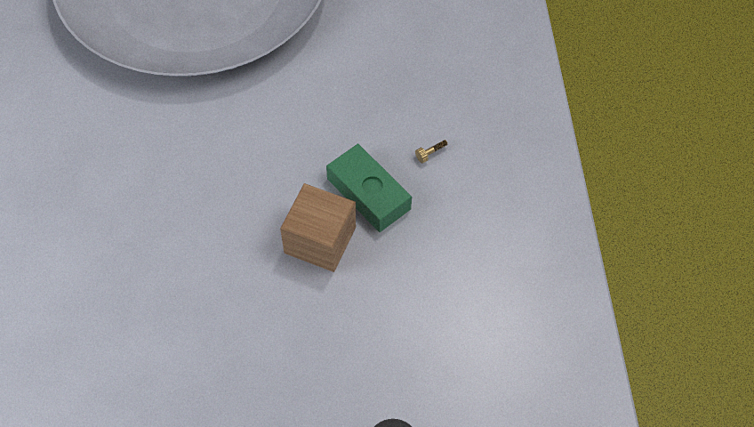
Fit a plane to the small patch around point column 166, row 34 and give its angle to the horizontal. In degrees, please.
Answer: 0°
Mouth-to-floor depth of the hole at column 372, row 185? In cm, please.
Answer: 0.3 cm
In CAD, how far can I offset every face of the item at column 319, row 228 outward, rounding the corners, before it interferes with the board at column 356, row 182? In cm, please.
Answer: 1.1 cm
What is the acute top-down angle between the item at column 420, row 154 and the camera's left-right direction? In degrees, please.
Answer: 32°
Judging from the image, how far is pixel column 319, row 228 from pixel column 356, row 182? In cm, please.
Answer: 6.1 cm
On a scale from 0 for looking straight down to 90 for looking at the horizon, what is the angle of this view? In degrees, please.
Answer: 30°
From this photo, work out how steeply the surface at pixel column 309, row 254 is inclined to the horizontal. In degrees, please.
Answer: 90°
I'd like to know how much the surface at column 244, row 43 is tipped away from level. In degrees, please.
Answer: 21°
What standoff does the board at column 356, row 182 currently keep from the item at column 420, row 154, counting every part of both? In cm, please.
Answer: 3.4 cm
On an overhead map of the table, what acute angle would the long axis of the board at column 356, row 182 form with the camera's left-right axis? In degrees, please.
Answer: 49°
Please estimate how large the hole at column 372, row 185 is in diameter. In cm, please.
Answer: 1.6 cm
